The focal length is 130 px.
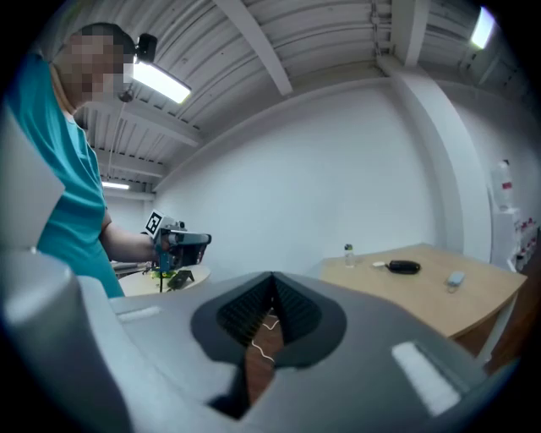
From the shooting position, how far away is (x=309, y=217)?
1162 mm

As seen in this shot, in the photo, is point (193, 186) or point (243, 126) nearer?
point (243, 126)

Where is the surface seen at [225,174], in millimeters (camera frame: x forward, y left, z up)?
(1672, 636, 541)

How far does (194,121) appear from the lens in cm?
164.3

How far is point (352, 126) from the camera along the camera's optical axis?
999 mm

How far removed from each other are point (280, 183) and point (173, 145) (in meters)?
2.47

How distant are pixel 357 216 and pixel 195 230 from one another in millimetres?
2230

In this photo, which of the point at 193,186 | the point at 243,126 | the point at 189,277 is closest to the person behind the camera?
the point at 189,277

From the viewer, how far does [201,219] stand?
186.9 cm

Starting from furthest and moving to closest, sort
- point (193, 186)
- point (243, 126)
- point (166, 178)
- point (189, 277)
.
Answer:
1. point (166, 178)
2. point (193, 186)
3. point (243, 126)
4. point (189, 277)

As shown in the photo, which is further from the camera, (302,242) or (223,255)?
(223,255)

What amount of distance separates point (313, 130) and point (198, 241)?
4.722ft

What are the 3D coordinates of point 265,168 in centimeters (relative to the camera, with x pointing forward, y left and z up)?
(139.3, 6.1, 50.7)

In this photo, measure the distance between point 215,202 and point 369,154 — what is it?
1.90m

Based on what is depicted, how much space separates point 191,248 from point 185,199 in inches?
91.84

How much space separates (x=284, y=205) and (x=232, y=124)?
1.41 meters

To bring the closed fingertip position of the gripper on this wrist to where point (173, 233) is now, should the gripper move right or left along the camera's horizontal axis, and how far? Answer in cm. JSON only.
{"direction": "left", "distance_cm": 21.5}

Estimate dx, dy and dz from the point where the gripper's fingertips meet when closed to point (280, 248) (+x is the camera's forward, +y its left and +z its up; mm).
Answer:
(1175, -99, -301)

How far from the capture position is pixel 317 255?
1112 mm

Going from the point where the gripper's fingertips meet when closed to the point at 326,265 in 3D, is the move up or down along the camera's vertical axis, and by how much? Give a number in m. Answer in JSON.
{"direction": "down", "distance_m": 0.340}

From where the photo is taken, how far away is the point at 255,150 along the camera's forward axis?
1.47 meters

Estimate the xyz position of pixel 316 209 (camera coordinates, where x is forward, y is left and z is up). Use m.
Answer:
(1.136, -0.416, 0.040)

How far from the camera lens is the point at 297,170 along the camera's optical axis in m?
1.23

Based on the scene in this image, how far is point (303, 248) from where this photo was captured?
3.846ft

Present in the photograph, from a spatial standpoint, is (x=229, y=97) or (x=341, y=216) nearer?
(x=341, y=216)

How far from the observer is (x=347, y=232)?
101.1 centimetres

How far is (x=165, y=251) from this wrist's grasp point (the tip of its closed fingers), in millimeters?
282
